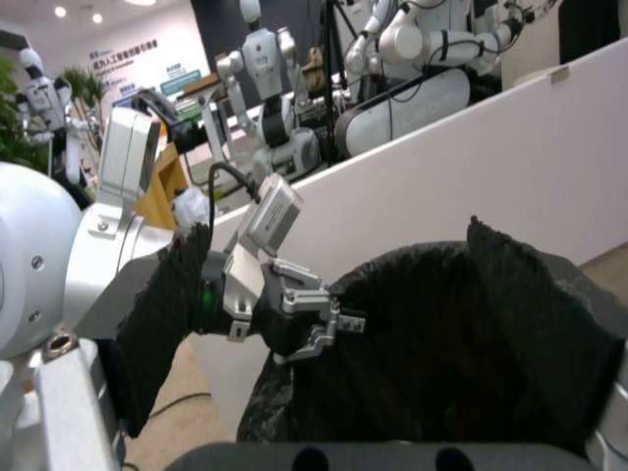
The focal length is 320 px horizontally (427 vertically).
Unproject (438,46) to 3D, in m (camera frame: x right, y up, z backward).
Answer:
(0.410, 0.470, -1.060)

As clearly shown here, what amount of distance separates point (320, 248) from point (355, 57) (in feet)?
3.321

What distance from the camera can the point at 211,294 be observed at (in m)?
0.249

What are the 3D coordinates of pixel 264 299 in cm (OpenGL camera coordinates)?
(-4.1, -3.9, -25.8)

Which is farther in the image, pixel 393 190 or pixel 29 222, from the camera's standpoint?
pixel 393 190

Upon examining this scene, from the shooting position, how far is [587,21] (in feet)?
4.553

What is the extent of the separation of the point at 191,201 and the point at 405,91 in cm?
151.9

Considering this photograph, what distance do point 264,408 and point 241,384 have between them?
47.7 centimetres

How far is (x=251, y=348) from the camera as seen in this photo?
677 mm

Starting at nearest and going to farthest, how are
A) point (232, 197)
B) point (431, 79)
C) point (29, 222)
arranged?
point (29, 222)
point (431, 79)
point (232, 197)

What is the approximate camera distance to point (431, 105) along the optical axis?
3.976 feet

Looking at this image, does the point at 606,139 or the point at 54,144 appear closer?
the point at 606,139

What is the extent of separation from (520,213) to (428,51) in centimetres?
52.5

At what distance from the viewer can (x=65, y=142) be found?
3128 millimetres

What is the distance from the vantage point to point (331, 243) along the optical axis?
688 mm

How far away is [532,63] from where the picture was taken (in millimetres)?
1775

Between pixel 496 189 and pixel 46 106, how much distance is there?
3.838m

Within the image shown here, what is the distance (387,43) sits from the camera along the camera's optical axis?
3.402ft

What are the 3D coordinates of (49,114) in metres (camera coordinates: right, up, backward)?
(-2.545, 0.861, -3.056)

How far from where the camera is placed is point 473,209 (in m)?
0.736

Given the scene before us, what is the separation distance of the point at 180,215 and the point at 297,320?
2.054 m

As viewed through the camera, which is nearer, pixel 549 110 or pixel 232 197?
pixel 549 110

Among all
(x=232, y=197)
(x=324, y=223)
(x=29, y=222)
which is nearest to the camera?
(x=29, y=222)
